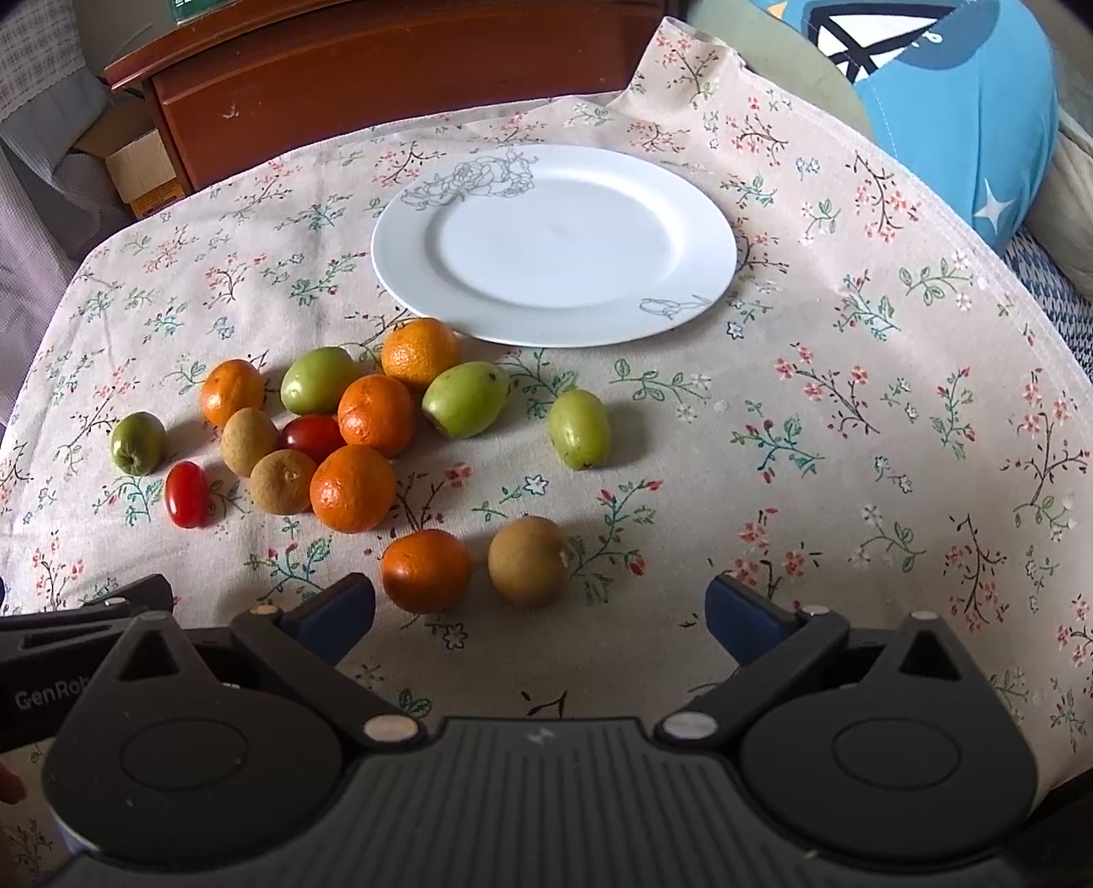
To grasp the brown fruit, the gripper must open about 25mm.
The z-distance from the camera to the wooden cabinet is 307mm.
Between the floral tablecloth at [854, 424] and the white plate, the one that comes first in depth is the floral tablecloth.
